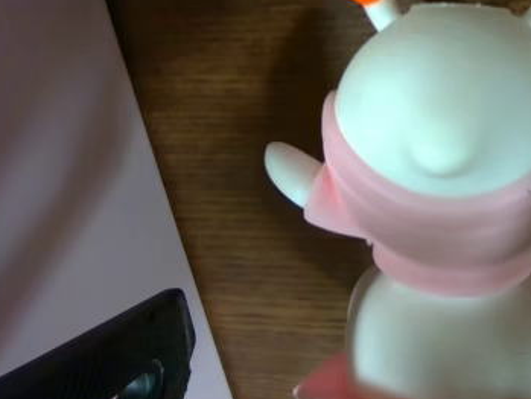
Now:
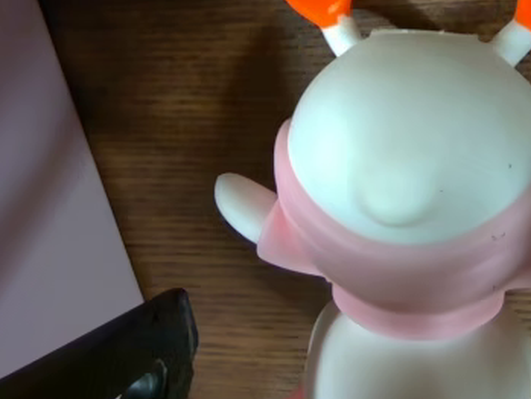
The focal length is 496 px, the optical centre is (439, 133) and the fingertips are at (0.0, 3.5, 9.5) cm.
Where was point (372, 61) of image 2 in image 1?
[414, 31]
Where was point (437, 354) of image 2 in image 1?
[473, 310]
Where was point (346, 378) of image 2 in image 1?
[386, 333]
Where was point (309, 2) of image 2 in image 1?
out of view
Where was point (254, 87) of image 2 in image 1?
[298, 66]
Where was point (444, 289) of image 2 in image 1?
[482, 243]
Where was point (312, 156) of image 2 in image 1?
[360, 117]
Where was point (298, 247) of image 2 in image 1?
[344, 208]
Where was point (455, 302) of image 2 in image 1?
[492, 256]
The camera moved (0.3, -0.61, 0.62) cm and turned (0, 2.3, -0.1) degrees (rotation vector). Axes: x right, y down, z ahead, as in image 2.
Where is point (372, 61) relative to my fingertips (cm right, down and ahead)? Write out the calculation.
Same point in image 1: (414, 31)
Lens distortion: small
Without the rotation = (414, 31) rotated by (0, -2.3, 0.1) degrees = (394, 31)
Disparity in y = 31 - 61 = -30 px
Pixels from centre = 31 - 133 = -102 px
Depth = (focal length * move down - pixels from centre * move ahead) / disparity = (496 * (-0.61) - (-102) * 0.62) / (-30) = (-302.56 - (-63.24)) / (-30) = -239.32 / (-30) = 8.0 cm
Right of the camera = (x - centre x) * depth / focal length = (372 - 439) * 8.0 / 496 = -1.1 cm
Down from the camera = (y - centre y) * depth / focal length = (61 - 133) * 8.0 / 496 = -1.2 cm
From the fingertips = (right, down, depth) - fingertips = (-1.1, -1.2, 8.0) - (0.0, 3.5, 9.5) = (-1.1, -4.7, -1.5) cm
Between the fingers? no
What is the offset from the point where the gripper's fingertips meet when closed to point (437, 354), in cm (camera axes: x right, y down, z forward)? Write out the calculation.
Same point in image 1: (473, 310)
Lens distortion: small
Without the rotation = (473, 310) rotated by (0, -2.3, 0.1) degrees = (453, 310)
Disparity in y = 310 - 354 = -44 px
Pixels from centre = 310 - 133 = 177 px
Depth = (focal length * move down - pixels from centre * move ahead) / disparity = (496 * (-0.61) - 177 * 0.62) / (-44) = (-302.56 - 109.74) / (-44) = -412.3 / (-44) = 9.4 cm
Right of the camera = (x - centre x) * depth / focal length = (437 - 439) * 9.4 / 496 = 0.0 cm
Down from the camera = (y - centre y) * depth / focal length = (354 - 133) * 9.4 / 496 = 4.2 cm
From the fingertips = (right, down, depth) - fingertips = (0.0, 4.2, 9.4) - (0.0, 3.5, 9.5) = (0.0, 0.7, -0.1) cm
Between the fingers? yes
